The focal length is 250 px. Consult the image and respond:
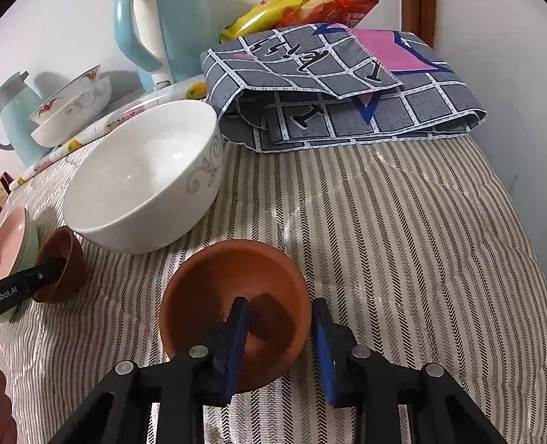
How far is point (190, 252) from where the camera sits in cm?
15.5

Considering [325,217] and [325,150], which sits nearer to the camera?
[325,217]

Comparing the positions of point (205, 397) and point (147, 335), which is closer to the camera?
point (205, 397)

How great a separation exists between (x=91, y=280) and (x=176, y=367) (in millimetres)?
151

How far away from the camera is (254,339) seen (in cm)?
11.0

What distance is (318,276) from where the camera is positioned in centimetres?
13.4

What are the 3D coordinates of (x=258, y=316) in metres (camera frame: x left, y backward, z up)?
(0.008, -0.116, -0.046)

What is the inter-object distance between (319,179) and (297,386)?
0.13 meters

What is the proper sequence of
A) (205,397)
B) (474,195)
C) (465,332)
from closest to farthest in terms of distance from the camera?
(205,397)
(465,332)
(474,195)

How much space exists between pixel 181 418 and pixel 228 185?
0.16 metres

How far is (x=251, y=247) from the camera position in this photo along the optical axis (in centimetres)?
11.7

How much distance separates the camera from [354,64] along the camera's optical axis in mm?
202

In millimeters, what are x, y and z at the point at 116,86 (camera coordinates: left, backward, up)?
(350, -411, 311)

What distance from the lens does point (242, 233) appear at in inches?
6.17

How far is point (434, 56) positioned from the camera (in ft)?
0.61

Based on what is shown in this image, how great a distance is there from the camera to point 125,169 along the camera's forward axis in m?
0.18

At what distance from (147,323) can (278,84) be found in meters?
0.18
